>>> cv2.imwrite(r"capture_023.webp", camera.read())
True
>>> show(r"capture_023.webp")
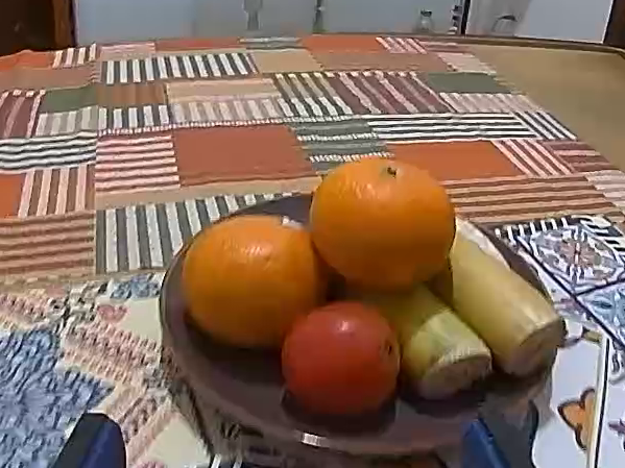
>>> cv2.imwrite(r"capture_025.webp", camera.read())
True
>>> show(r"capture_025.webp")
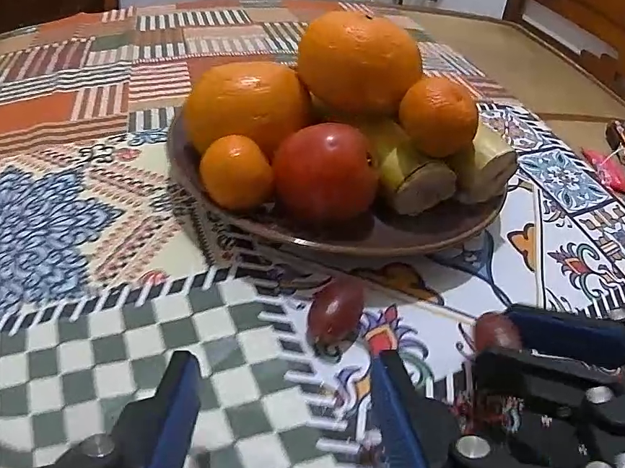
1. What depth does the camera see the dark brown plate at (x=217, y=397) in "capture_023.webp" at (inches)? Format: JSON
{"estimate_in": 10.1}
